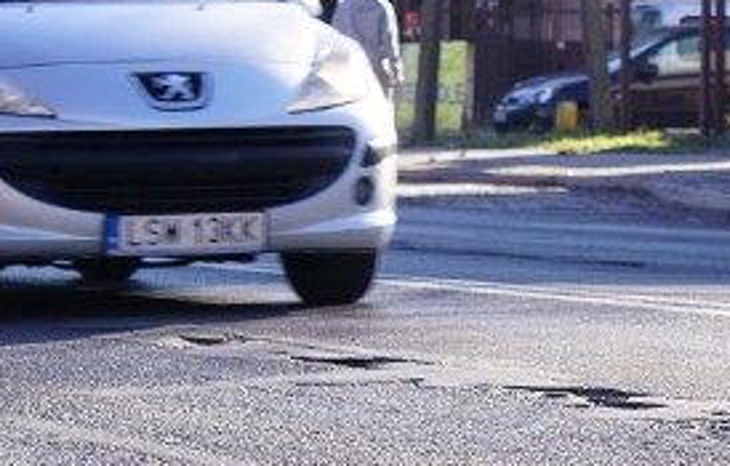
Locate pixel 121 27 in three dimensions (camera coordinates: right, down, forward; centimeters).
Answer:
(-87, -73, 1142)

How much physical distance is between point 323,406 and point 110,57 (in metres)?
2.90

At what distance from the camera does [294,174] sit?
11346 millimetres

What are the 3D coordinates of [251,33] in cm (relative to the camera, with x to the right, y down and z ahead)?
(-41, -72, 1157)

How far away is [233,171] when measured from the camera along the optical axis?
36.7 ft

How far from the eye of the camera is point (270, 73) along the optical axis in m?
11.4

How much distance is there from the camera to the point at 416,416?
8378 mm

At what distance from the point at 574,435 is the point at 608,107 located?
25714 millimetres

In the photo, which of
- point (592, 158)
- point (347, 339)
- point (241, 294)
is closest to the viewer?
point (347, 339)

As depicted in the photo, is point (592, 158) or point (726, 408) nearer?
point (726, 408)

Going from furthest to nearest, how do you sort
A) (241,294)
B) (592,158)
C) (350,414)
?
(592,158)
(241,294)
(350,414)

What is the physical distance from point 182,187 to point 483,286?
228cm

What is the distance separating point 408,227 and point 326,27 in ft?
22.5

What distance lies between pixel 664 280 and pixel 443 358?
3891mm

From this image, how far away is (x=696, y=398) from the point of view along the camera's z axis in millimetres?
8799

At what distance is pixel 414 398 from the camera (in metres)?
8.82

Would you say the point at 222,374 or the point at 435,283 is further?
the point at 435,283

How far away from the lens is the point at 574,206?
74.3 feet

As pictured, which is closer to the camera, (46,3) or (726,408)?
(726,408)

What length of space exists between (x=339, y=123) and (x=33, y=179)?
44.8 inches

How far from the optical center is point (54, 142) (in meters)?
11.0

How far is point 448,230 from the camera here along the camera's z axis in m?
18.6

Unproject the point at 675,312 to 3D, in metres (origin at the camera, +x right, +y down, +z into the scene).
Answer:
(1.13, 0.29, 11.64)
